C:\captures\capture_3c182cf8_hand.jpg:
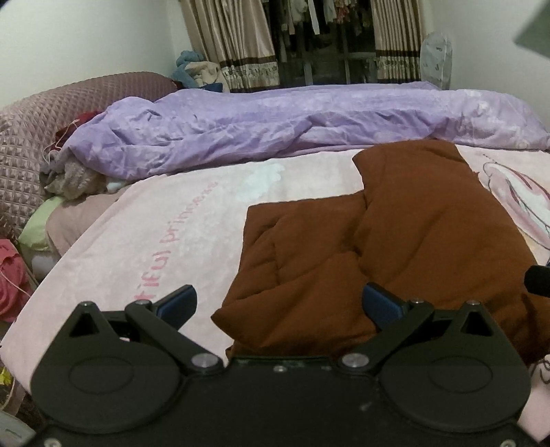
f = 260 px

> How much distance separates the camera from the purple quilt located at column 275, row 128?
0.637 m
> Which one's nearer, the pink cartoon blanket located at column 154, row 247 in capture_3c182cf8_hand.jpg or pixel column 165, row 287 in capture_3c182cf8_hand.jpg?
Pixel column 165, row 287 in capture_3c182cf8_hand.jpg
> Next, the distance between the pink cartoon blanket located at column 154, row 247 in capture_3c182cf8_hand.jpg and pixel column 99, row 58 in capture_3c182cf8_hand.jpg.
1.944 m
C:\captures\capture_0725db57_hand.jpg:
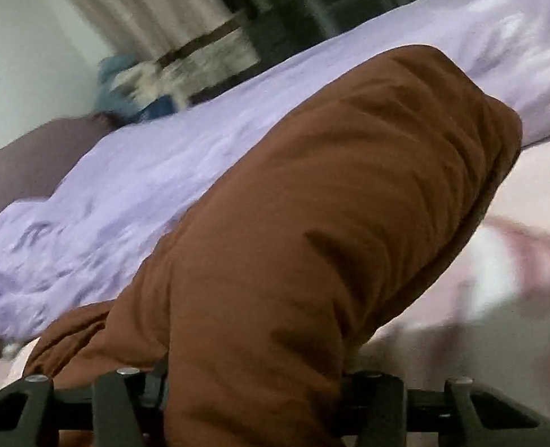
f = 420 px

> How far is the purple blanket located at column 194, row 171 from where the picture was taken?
0.881 m
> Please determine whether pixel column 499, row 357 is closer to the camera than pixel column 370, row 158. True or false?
False
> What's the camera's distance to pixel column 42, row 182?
1.729 m
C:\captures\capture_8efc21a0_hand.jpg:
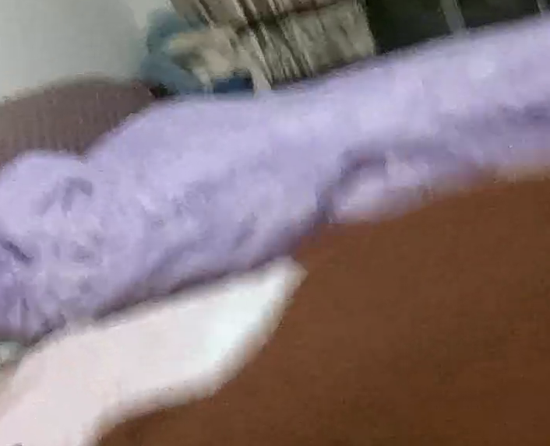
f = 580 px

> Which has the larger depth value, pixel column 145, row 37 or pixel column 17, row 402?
Pixel column 145, row 37
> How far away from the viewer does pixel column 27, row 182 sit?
1.156 m
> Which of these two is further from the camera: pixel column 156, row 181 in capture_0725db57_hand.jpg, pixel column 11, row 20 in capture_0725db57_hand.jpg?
Pixel column 11, row 20 in capture_0725db57_hand.jpg
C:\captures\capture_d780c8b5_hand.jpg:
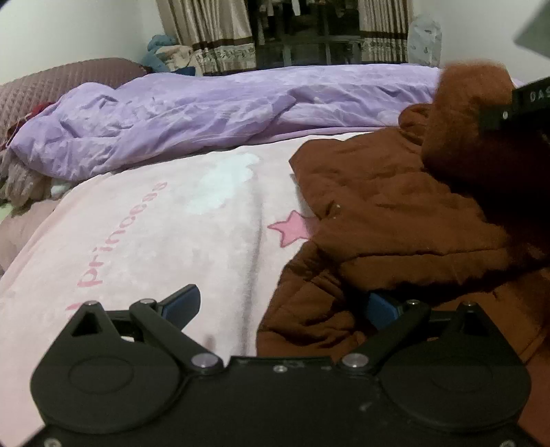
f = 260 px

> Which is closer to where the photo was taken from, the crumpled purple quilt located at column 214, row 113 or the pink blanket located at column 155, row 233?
The pink blanket
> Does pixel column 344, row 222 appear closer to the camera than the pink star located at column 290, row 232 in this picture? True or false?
True
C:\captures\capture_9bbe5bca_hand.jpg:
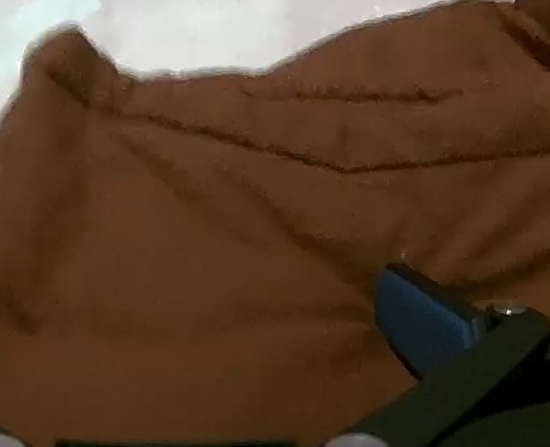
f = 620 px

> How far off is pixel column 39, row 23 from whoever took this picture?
0.372 m
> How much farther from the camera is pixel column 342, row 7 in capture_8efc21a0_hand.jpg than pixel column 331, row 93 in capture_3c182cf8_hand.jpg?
1.600 m
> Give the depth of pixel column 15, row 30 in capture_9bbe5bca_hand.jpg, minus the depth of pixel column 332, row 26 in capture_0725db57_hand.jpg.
-2.635 m
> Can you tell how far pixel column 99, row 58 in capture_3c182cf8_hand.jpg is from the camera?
1.243 m
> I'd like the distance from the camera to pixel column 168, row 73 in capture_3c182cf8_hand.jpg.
2.137 m
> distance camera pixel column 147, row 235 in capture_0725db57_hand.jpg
0.742 m
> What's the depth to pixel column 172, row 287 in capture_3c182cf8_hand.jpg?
0.290 m
